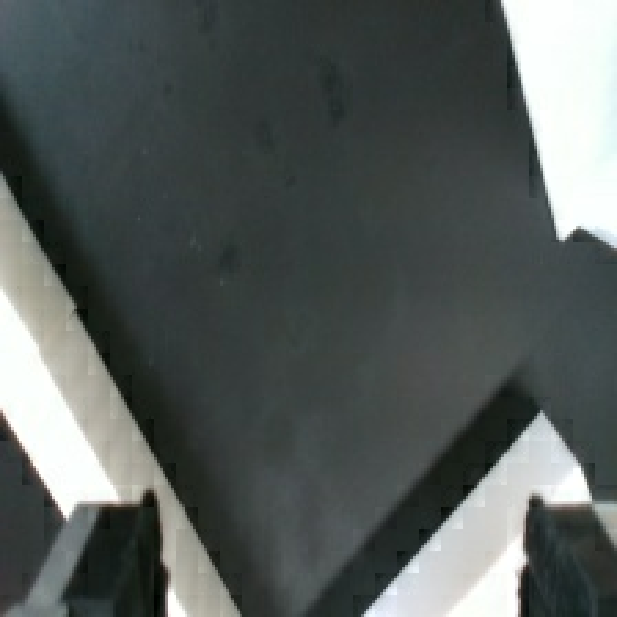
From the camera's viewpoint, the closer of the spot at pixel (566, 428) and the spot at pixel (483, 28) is the spot at pixel (483, 28).
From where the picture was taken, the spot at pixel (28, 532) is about 0.205 m away.
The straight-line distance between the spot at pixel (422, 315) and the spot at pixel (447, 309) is 0.011 m.
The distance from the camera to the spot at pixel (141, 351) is 0.194 m.
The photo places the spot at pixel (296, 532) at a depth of 0.212 m.
